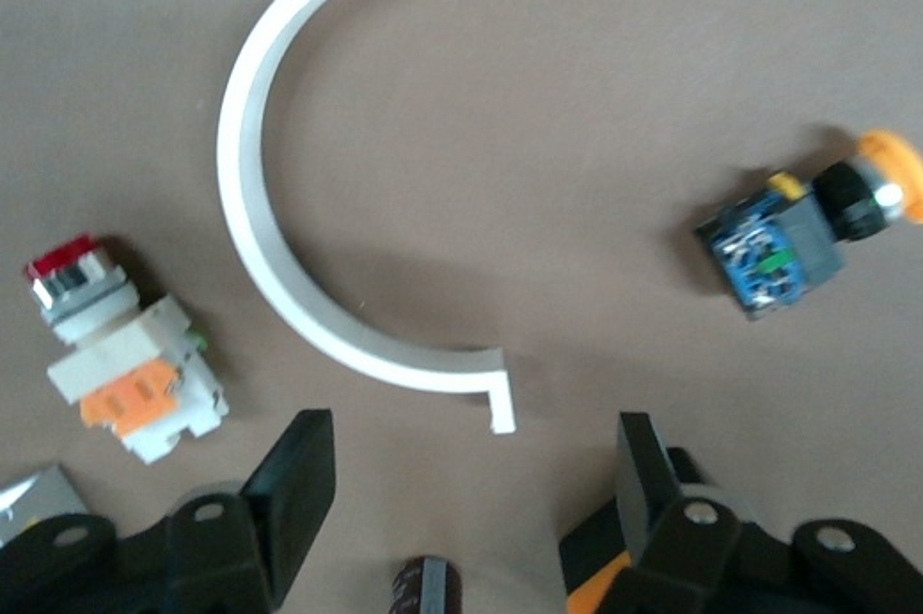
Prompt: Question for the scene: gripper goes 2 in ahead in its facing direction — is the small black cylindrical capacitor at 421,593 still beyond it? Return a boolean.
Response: true

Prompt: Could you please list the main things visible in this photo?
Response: Curved white strip, two push-button switches, dark cylindrical component, partly visible grey object, partly hidden black and orange object, black gripper fingers

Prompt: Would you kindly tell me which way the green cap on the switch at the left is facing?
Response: The cap on the switch at the left is actually red, and it faces the upper left.

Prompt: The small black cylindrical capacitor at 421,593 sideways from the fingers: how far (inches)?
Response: left by 1.1 in

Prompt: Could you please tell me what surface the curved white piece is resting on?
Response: The curved white piece is resting on a plain brownish-grey surface.

